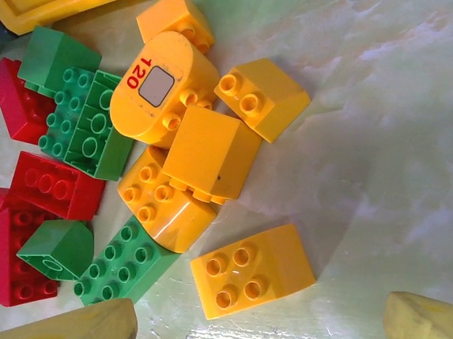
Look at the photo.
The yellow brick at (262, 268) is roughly 3.1 centimeters across.
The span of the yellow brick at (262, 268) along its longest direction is 5.9 centimeters.
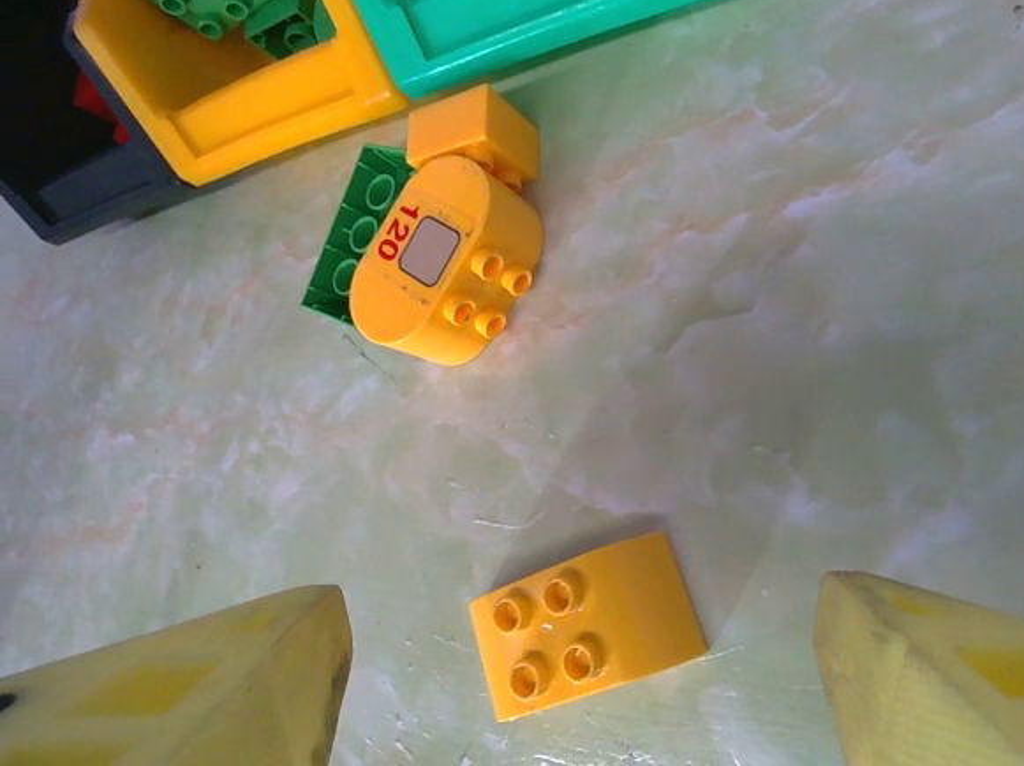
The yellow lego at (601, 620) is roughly 3.1 centimeters across.
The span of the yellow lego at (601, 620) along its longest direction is 5.8 centimeters.
